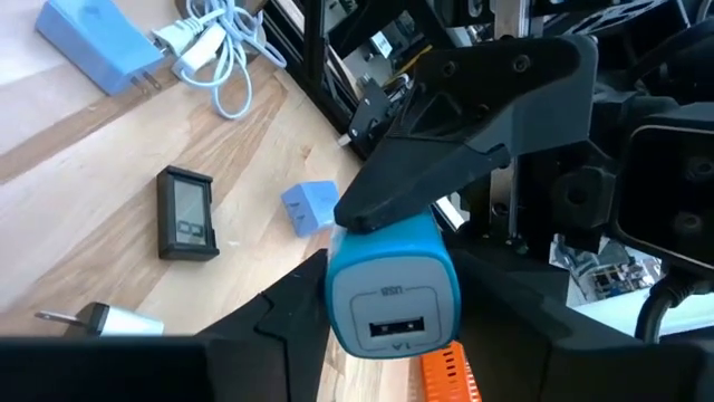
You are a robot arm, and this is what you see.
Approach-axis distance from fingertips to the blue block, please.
21.3 cm
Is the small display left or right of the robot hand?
Left
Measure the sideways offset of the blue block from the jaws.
Left 5.4 cm
